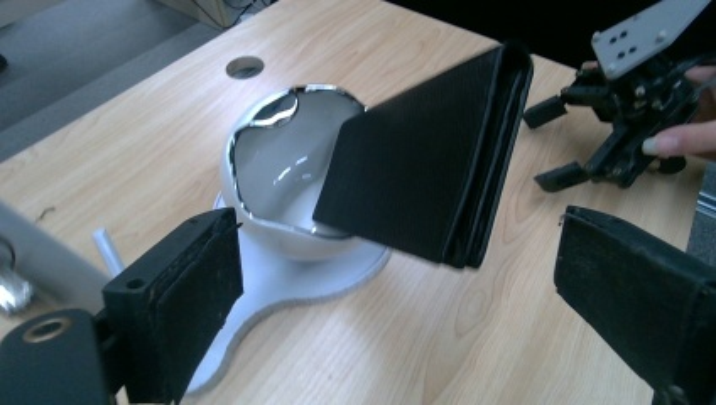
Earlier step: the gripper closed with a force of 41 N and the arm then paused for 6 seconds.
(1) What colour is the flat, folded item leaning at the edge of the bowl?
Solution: The folded item is black.
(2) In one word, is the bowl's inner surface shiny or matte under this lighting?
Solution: Shiny
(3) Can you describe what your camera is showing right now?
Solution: A light wooden desk holds a rounded bowl with a shiny rim, sitting on a pale board, with a dark folded wallet-like item tilted at the bowl's edge. Black gripper jaws show at the lower left and lower right. At the right, a person's fingers are touching another black mechanical device with a metal plate.
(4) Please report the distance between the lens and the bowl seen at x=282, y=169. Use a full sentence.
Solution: From the viewpoint of this photo, the bowl seen at x=282, y=169 is 0.322 meters away.
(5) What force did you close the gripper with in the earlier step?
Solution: I closed the gripper with a force of 41 N.
